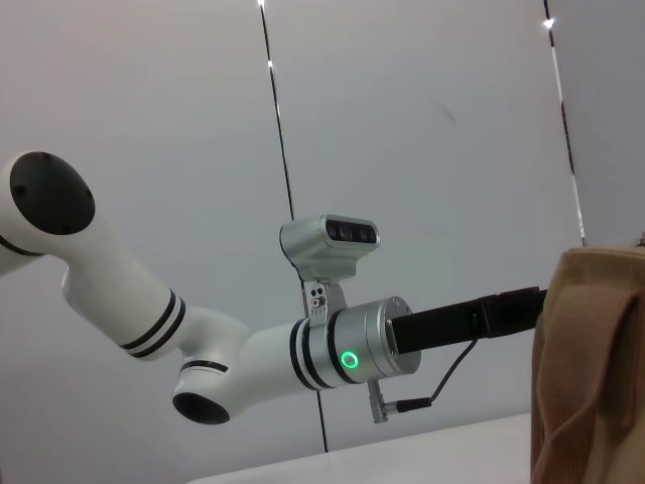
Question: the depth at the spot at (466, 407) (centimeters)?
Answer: 84.4 centimeters

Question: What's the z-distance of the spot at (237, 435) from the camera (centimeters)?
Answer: 80.0 centimeters

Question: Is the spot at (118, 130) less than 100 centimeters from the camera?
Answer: yes

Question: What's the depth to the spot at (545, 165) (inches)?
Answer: 34.3 inches

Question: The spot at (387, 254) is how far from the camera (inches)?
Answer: 33.1 inches

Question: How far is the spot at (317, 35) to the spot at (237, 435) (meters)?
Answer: 0.547 meters

